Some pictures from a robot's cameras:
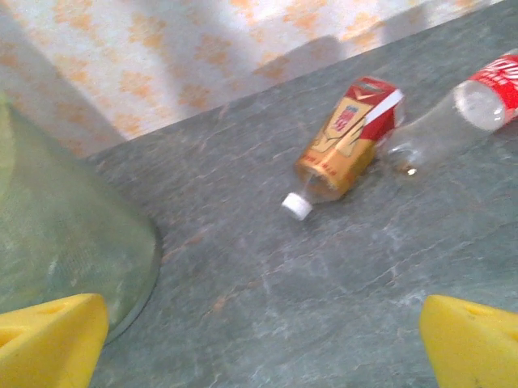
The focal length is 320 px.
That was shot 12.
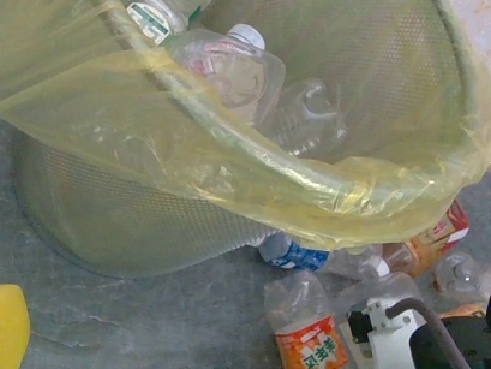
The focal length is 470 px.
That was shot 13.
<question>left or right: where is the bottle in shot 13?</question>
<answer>left</answer>
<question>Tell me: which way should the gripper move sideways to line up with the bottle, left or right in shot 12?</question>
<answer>right</answer>
